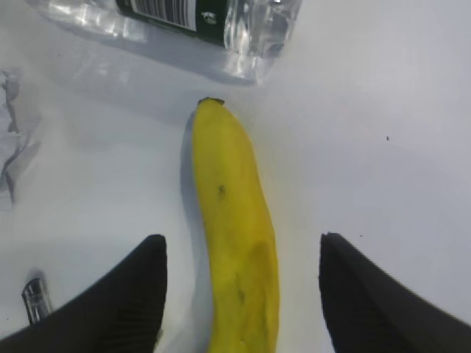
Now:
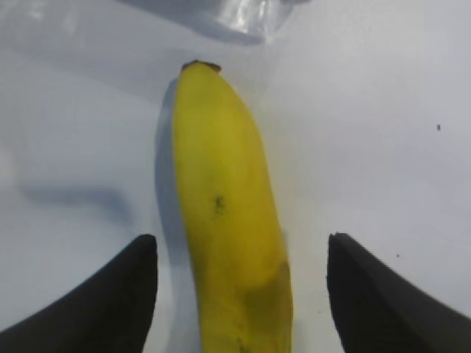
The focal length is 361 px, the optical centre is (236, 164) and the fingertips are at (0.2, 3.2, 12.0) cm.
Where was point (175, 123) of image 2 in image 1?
[193, 139]
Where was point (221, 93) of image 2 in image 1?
[223, 117]
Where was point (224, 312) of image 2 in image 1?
[226, 266]
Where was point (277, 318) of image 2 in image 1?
[264, 272]
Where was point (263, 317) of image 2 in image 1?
[254, 269]
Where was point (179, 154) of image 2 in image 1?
[196, 159]
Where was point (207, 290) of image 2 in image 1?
[215, 252]
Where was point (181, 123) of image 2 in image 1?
[197, 137]
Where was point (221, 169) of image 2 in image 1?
[223, 167]
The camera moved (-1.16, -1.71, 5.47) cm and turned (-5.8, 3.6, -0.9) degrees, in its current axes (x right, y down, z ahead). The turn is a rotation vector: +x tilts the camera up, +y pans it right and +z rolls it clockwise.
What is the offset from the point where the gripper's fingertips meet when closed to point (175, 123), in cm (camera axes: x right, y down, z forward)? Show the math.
In image 1: (193, 139)
Lens distortion: small
With the camera's turn undone = (193, 139) rotated by (5.8, -3.6, 0.9) degrees = (170, 101)
Disparity in y = 101 - 123 = -22 px
Pixels from centre = 101 - 164 = -63 px
Depth = (focal length × move down - pixels from centre × move ahead) / disparity = (361 × (-1.71) - (-63) × 5.47) / (-22) = (-617.31 - (-344.61)) / (-22) = -272.7 / (-22) = 12.4 cm
Right of the camera = (x - centre x) × depth / focal length = (175 - 236) × 12.4 / 361 = -2.1 cm
Down from the camera = (y - centre y) × depth / focal length = (123 - 164) × 12.4 / 361 = -1.4 cm
Offset = (right, down, depth) - fingertips = (-2.1, -1.4, 12.4) - (0.2, 3.2, 12.0) = (-2.3, -4.6, 0.4) cm
Is that point where the fingertips would close? no
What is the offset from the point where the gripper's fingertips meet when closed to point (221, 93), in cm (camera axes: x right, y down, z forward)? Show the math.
In image 1: (223, 117)
Lens distortion: small
With the camera's turn undone = (223, 117) rotated by (5.8, -3.6, 0.9) degrees = (201, 79)
Disparity in x = 201 - 221 = -20 px
Pixels from centre = 201 - 236 = -35 px
Depth = (focal length × move right - pixels from centre × move ahead) / disparity = (361 × (-1.16) - (-35) × 5.47) / (-20) = (-418.76 - (-191.45)) / (-20) = -227.31 / (-20) = 11.4 cm
Right of the camera = (x - centre x) × depth / focal length = (221 - 236) × 11.4 / 361 = -0.5 cm
Down from the camera = (y - centre y) × depth / focal length = (93 - 164) × 11.4 / 361 = -2.2 cm
Offset = (right, down, depth) - fingertips = (-0.5, -2.2, 11.4) - (0.2, 3.2, 12.0) = (-0.7, -5.4, -0.6) cm
Is that point where the fingertips would close? no
